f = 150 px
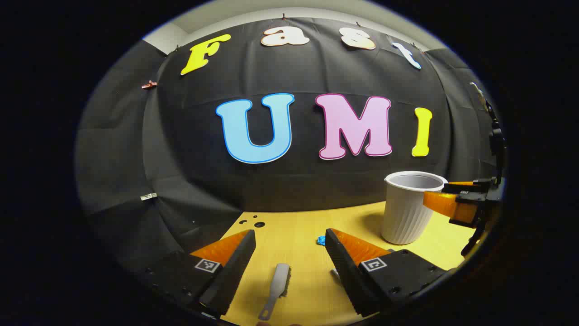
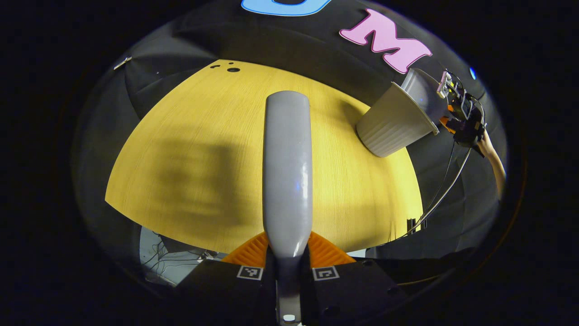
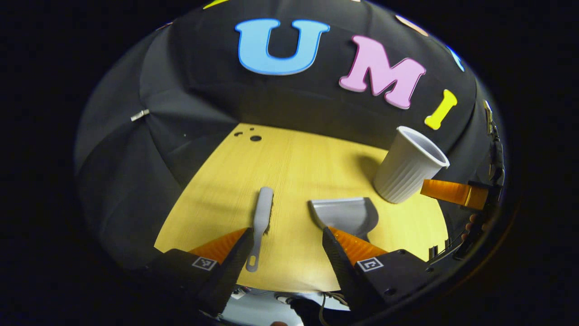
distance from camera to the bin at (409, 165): 30.6 cm
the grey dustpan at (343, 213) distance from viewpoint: 38.0 cm
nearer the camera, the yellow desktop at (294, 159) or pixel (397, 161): pixel (397, 161)
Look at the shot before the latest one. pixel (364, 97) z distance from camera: 58.9 cm
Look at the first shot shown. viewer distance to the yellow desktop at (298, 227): 60.9 cm
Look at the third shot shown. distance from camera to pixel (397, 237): 31.3 cm
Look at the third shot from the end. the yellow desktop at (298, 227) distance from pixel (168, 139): 85.2 cm
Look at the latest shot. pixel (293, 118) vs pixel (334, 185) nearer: pixel (334, 185)
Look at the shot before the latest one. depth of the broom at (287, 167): 10.4 cm
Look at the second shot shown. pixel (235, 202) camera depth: 24.1 cm
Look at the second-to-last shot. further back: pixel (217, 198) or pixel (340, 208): pixel (340, 208)
